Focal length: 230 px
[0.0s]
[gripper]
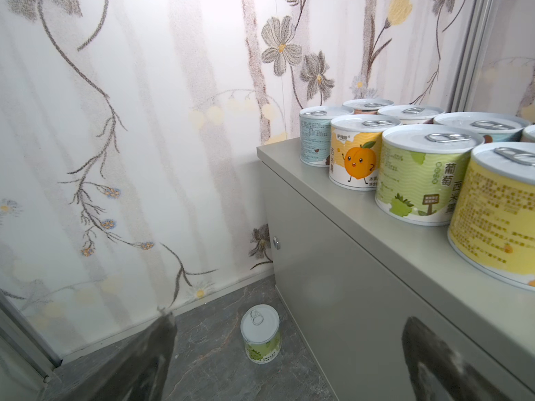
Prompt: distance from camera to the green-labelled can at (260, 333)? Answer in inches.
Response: 16.8 inches.

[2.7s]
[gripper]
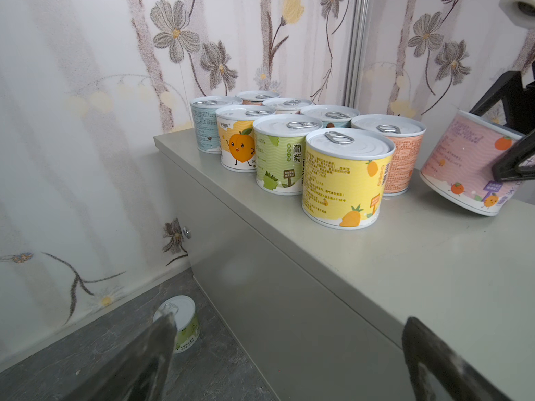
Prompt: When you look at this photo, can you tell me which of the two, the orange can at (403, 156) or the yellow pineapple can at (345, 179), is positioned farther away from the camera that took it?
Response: The orange can.

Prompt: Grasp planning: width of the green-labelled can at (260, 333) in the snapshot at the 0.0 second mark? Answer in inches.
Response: 2.8 inches.

